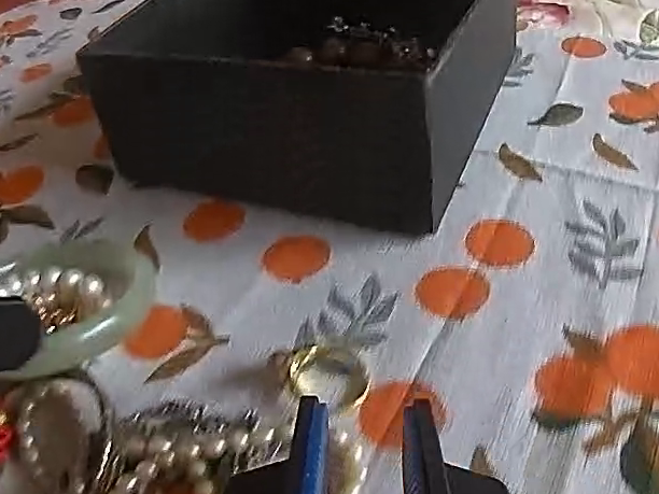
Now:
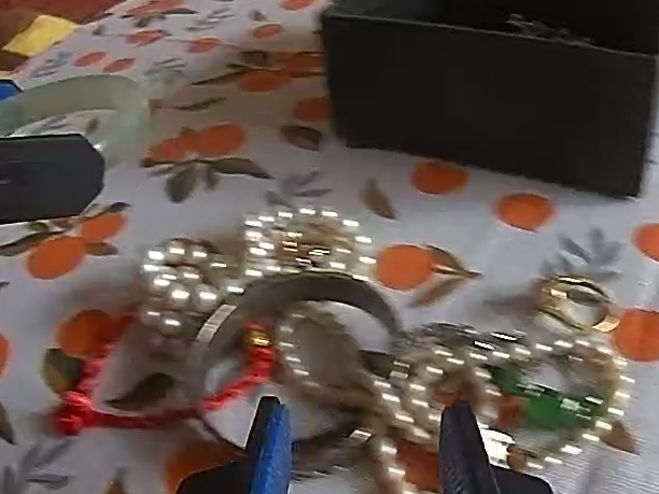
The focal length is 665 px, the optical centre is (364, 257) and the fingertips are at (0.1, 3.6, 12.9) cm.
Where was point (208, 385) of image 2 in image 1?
out of view
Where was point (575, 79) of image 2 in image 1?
[342, 110]
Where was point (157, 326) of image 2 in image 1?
out of view
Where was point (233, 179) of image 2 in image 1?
[20, 230]
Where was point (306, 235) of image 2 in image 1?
[56, 300]
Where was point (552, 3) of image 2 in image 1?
[376, 6]
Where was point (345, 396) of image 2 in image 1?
[60, 491]
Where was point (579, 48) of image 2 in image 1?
[349, 75]
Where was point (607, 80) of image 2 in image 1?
[379, 108]
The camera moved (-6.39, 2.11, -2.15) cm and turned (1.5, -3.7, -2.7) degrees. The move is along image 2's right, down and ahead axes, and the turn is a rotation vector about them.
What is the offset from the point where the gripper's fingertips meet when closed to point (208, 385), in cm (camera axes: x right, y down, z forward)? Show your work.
In image 1: out of view, so can't triangulate
Estimated depth ≈ 18.4 cm
Right of the camera ≈ -4.5 cm
Down from the camera ≈ 3.7 cm
From the fingertips = (right, down, depth) − fingertips = (-4.5, 3.7, 18.4) − (0.1, 3.6, 12.9) = (-4.6, 0.1, 5.5) cm
Between the fingers? no
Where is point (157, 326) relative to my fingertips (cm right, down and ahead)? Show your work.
In image 1: out of view, so can't triangulate
Estimated depth ≈ 18.9 cm
Right of the camera ≈ -6.1 cm
Down from the camera ≈ 2.0 cm
From the fingertips = (right, down, depth) − fingertips = (-6.1, 2.0, 18.9) − (0.1, 3.6, 12.9) = (-6.2, -1.6, 6.0) cm
Between the fingers? no
